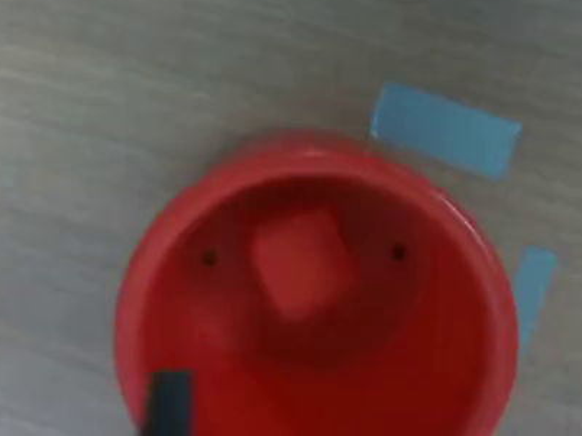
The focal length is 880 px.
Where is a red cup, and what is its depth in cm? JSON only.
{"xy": [193, 326], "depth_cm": 27.0}
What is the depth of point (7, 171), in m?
0.286
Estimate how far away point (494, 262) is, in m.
0.205
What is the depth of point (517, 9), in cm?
26.8
